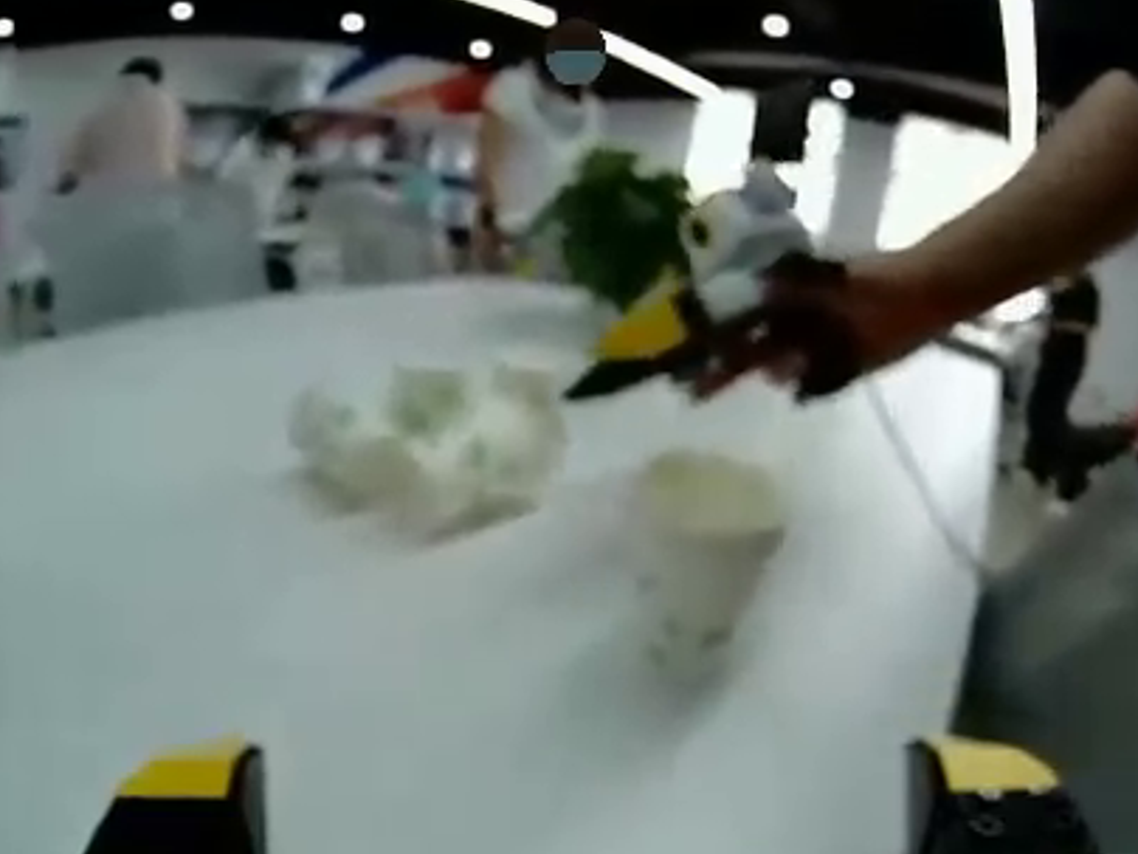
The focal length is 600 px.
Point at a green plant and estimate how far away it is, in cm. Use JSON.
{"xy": [612, 218], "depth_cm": 79.2}
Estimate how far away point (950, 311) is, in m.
0.307
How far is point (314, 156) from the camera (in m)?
4.150
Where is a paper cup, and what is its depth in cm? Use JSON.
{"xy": [708, 508], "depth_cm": 23.4}
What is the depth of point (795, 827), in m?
0.204
